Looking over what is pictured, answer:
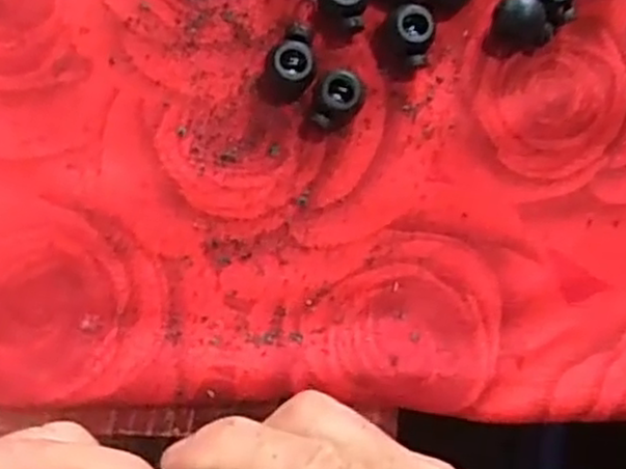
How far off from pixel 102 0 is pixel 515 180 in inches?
5.46

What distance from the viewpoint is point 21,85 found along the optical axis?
0.736 ft

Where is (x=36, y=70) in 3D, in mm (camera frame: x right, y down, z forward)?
(-81, -48, 225)

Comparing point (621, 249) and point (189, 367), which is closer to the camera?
point (189, 367)

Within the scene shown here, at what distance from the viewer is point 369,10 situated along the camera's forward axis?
0.239 meters

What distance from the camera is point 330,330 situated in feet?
0.772

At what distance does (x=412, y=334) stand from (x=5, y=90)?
0.464 feet

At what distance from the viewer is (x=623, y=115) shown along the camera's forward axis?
252 millimetres

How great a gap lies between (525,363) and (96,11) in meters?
0.170

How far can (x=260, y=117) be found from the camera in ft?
0.783

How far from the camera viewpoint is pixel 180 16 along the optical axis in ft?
0.768

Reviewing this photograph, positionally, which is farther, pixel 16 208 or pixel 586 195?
pixel 586 195

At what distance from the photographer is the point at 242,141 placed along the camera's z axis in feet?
0.778

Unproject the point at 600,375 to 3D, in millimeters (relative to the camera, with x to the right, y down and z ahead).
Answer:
(90, 44, 245)

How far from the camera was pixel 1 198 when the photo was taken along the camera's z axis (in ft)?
0.720

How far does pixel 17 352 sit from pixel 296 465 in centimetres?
9.5

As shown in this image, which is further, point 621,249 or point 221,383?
point 621,249

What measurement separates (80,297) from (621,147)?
17.8cm

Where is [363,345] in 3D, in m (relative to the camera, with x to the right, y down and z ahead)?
(0.015, 0.033, 0.234)

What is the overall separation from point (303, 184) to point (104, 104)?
0.064 metres

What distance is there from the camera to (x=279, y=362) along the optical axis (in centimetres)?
22.8
